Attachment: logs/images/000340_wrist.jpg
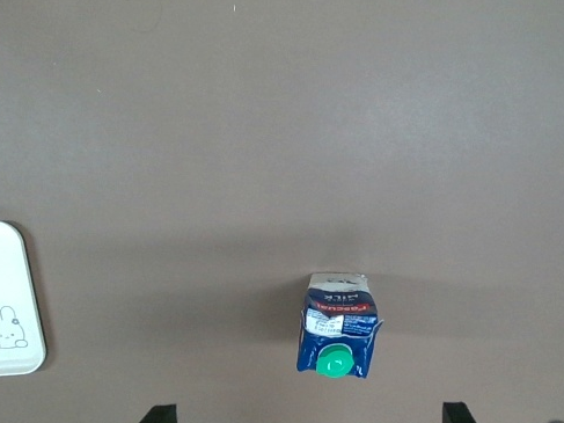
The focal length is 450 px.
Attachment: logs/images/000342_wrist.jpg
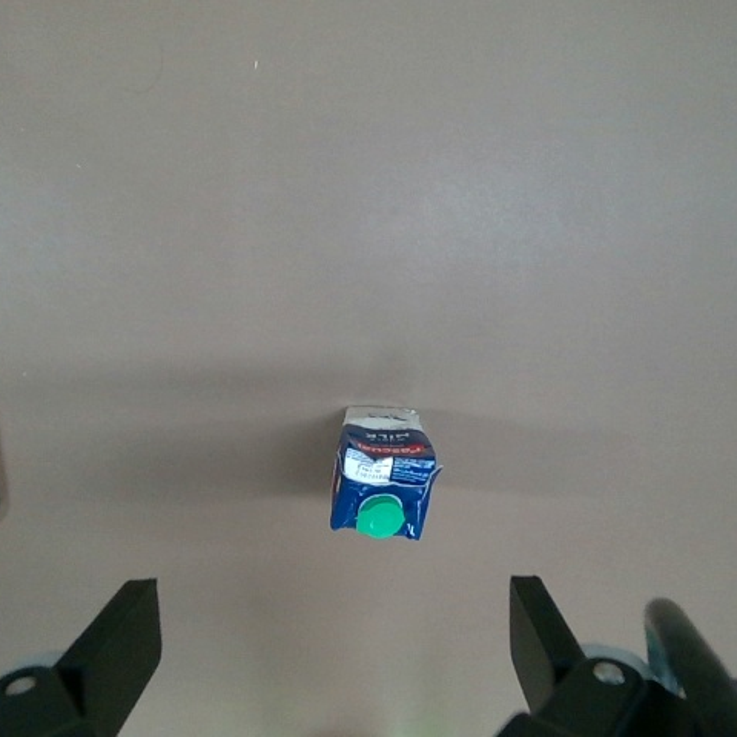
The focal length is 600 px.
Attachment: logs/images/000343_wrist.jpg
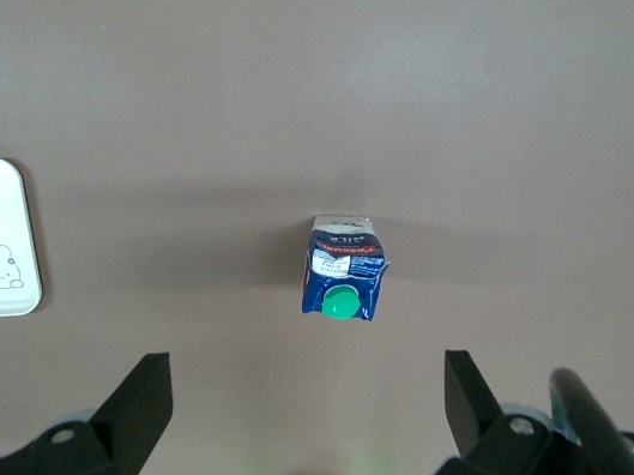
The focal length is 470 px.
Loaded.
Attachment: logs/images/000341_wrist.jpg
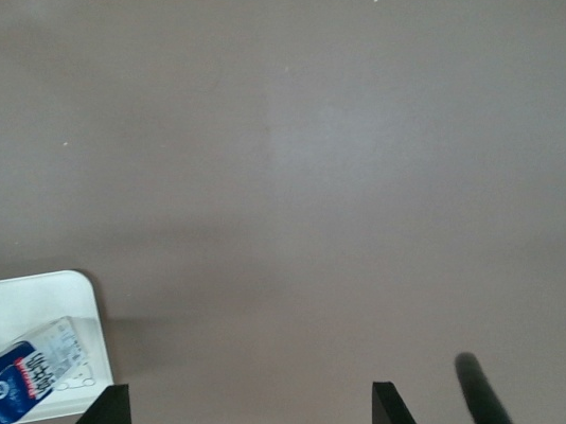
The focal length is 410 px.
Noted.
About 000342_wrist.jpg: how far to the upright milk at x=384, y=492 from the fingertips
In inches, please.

10.5 inches

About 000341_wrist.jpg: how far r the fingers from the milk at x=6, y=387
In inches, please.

15.8 inches

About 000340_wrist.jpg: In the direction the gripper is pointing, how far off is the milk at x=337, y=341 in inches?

9.7 inches

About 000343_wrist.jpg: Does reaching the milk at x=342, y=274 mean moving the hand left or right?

right

